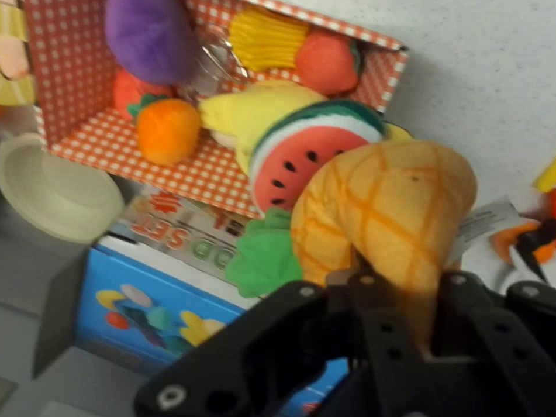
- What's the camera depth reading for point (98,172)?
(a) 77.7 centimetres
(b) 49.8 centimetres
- (b)
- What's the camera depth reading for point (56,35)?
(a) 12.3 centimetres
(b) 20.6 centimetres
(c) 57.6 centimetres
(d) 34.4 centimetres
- (d)
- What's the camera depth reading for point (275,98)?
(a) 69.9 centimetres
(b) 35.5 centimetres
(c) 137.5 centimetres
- (b)
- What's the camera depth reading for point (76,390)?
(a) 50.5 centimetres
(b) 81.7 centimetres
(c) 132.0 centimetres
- (a)
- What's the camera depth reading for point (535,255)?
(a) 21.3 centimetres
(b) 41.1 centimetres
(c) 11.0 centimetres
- (b)
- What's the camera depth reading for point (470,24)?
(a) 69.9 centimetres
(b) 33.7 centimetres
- (b)
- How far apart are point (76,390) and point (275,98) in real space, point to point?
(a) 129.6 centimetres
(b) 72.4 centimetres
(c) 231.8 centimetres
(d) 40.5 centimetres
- (d)
